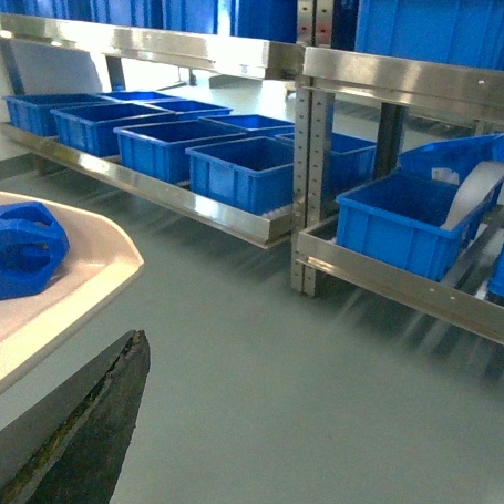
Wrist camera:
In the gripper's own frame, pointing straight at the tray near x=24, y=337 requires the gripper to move down.
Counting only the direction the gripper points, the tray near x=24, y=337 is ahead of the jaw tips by 0.099 m.
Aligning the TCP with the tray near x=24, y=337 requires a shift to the left.
